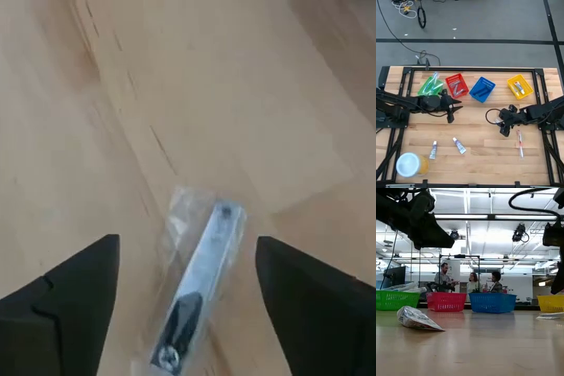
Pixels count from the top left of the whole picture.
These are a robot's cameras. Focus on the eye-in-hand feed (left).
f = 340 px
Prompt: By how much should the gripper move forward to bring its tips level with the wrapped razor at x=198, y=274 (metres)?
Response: roughly 0.030 metres

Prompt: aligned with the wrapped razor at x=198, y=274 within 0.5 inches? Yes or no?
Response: no

